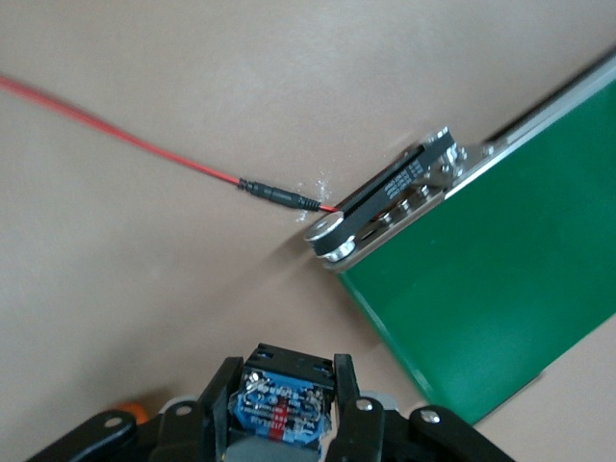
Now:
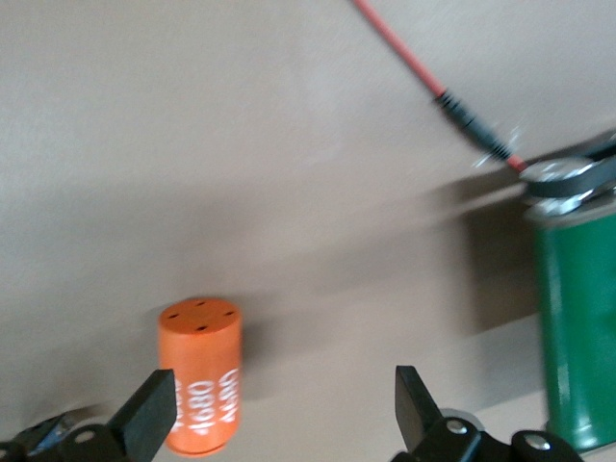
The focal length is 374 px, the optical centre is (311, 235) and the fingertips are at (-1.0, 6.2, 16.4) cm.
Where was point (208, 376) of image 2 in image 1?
out of view
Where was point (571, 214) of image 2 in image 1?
[351, 254]
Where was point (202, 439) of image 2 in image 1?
out of view
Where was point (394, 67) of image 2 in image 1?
[190, 175]
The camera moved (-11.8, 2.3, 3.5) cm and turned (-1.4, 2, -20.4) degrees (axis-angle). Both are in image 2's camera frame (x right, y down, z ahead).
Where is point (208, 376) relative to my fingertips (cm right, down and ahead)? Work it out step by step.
In image 1: out of view, so can't triangulate
Depth by eye ≈ 20.4 cm
Right of the camera = (x − centre x) × depth ÷ focal length = (208 − 311) × 20.4 ÷ 374 = -5.6 cm
Down from the camera = (y − centre y) × depth ÷ focal length = (376 − 235) × 20.4 ÷ 374 = 7.7 cm
From the fingertips = (right, down, depth) − fingertips = (-5.6, 7.7, 20.4) − (-1.0, 6.2, 16.4) = (-4.6, 1.5, 4.0) cm
If I closed now, would that point be between the fingertips? no
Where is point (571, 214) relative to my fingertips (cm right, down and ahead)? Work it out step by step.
In image 1: (351, 254)
Lens distortion: small
With the camera's turn undone = (351, 254) rotated by (1.4, -2, 20.4) degrees = (331, 255)
Parallax in x = 331 − 571 = -240 px
Pixels from centre = 331 − 311 = 20 px
Depth = (focal length × move right − pixels from centre × move ahead) ÷ parallax = (374 × (-11.8) − 20 × 3.5) ÷ (-240) = (-4413.2 − 70) ÷ (-240) = -4483.2 ÷ (-240) = 18.7 cm
Right of the camera ≈ 13.2 cm
Down from the camera ≈ -1.1 cm
From the fingertips = (right, down, depth) − fingertips = (13.2, -1.1, 18.7) − (-1.0, 6.2, 16.4) = (14.2, -7.3, 2.3) cm
If I closed now, would that point be between the fingertips? no
